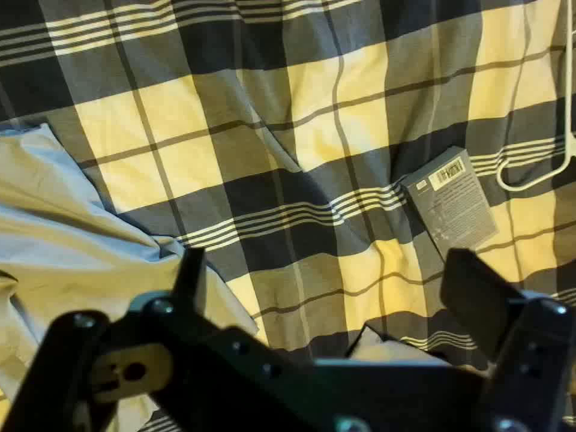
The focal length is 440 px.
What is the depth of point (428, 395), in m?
0.086
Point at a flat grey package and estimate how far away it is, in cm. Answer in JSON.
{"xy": [451, 204], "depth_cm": 70.6}
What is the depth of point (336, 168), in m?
0.671
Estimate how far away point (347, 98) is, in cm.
64.0
